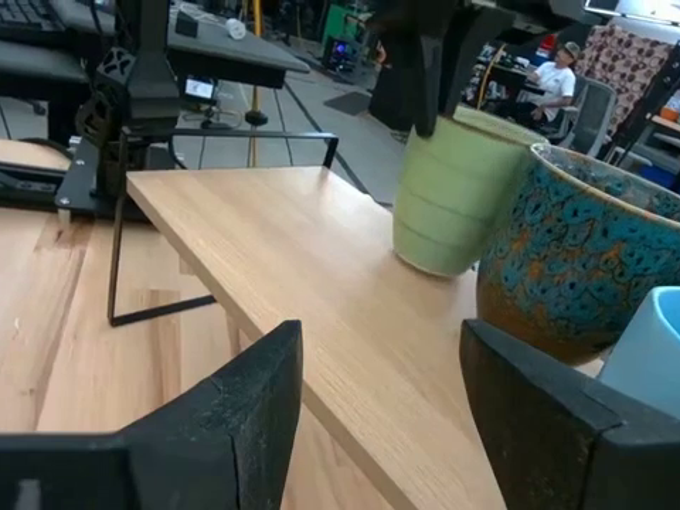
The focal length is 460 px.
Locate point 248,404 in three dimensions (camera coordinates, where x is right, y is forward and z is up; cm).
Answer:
(-1.3, 6.6, -2.1)

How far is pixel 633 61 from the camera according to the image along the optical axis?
4.748m

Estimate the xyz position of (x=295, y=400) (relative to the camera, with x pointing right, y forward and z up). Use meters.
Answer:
(-0.009, 0.092, -0.029)

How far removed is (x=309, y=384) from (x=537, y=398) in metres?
0.154

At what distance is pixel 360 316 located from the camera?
269mm

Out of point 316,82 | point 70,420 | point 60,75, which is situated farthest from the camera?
point 316,82

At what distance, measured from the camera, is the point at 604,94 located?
9.547 ft

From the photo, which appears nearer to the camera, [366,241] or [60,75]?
[366,241]

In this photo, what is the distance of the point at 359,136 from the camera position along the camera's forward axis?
4251 mm

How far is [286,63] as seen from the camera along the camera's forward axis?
0.985 metres

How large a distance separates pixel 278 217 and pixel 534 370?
28.1 cm

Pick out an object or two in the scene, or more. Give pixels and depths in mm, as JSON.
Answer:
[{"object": "teal patterned pot", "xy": [587, 248], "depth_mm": 209}]

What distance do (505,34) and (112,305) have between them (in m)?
0.368

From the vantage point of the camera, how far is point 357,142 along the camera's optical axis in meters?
4.058

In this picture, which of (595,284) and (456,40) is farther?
(456,40)

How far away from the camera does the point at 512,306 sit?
245 mm

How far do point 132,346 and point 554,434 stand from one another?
1.263ft

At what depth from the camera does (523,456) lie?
7.7 cm
